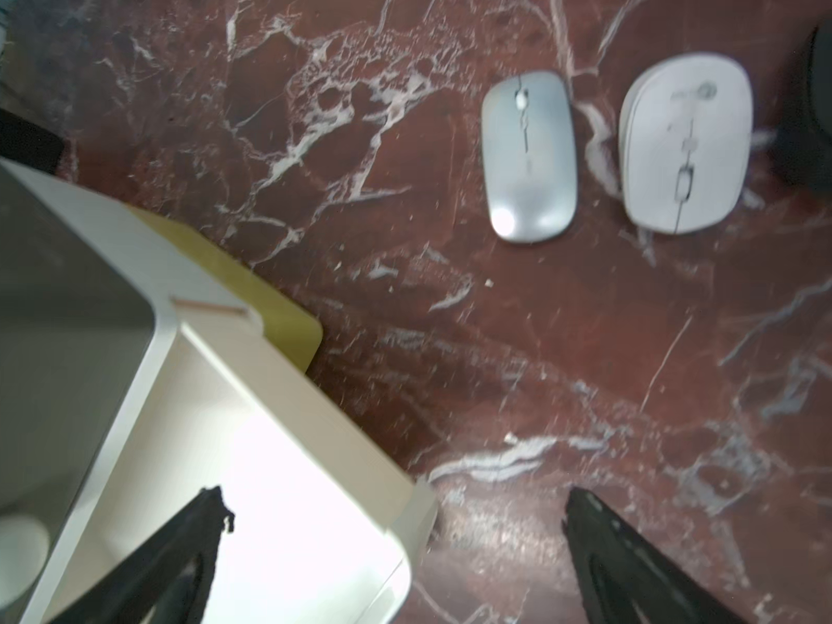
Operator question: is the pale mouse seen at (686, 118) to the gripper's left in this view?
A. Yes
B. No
B

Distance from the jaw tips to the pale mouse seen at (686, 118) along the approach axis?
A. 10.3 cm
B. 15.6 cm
B

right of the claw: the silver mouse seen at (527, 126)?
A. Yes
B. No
A

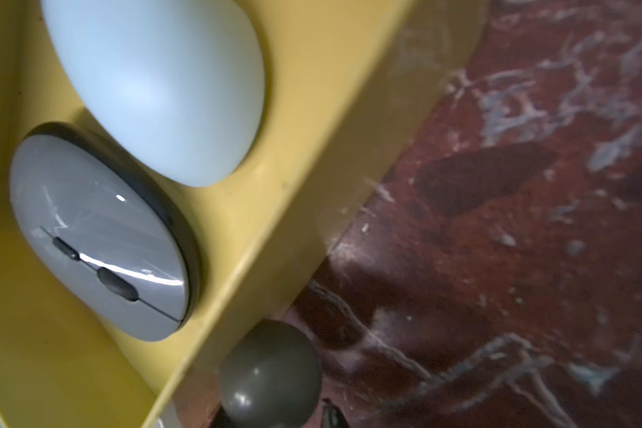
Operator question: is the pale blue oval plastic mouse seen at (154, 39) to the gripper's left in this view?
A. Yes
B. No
A

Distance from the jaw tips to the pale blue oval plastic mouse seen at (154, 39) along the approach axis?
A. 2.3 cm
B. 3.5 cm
A

